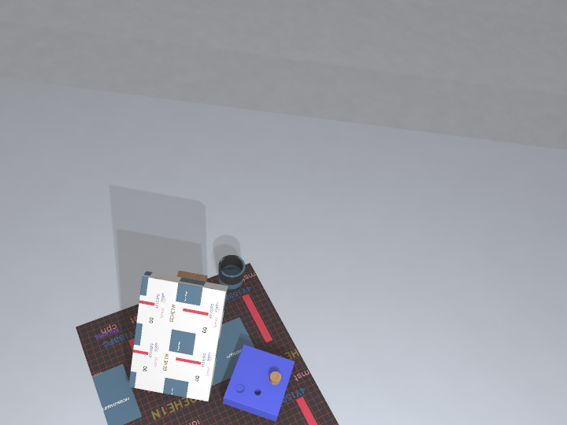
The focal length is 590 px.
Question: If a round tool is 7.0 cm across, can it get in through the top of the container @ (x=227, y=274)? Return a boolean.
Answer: false

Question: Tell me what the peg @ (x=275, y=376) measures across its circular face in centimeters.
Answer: 1.6 cm

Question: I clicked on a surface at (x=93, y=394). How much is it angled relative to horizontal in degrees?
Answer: 1°

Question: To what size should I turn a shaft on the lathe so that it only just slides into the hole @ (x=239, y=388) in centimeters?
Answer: 1.3 cm

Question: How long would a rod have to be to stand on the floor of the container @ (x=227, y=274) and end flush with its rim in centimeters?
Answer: 3.4 cm

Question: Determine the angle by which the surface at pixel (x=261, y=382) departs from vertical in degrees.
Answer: 90°

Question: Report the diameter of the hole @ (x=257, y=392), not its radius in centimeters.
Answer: 0.9 cm

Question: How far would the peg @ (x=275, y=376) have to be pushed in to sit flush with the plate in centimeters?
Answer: 1.0 cm

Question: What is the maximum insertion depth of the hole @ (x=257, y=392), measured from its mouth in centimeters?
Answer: 1.7 cm

